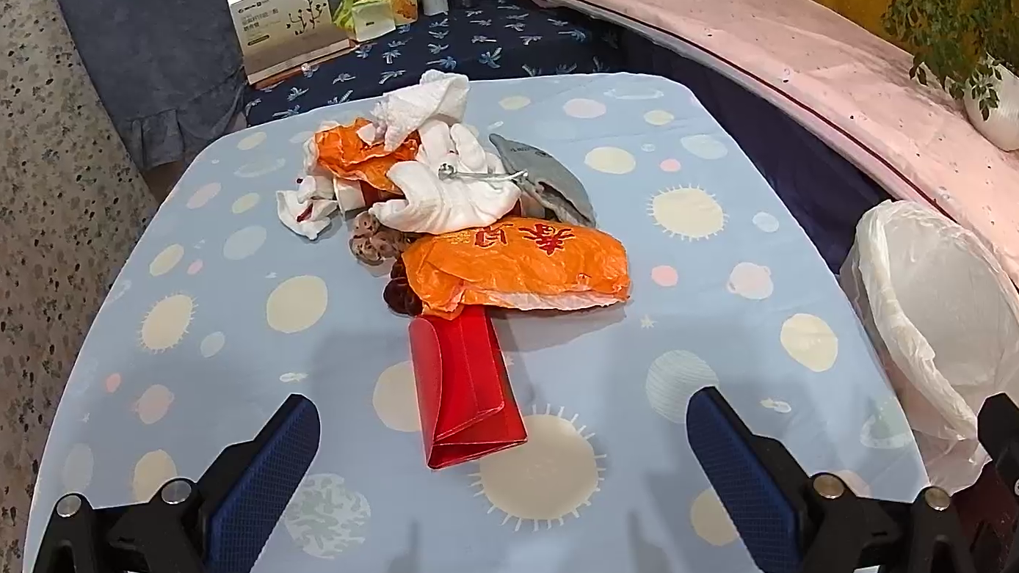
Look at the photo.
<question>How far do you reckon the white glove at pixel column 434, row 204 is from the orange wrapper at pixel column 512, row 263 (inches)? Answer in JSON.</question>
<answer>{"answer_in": 2.5}</answer>
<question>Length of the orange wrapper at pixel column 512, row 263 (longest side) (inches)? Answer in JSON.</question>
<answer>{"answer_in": 5.5}</answer>
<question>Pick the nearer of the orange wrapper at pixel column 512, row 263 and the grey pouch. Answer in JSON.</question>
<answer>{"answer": "orange wrapper"}</answer>
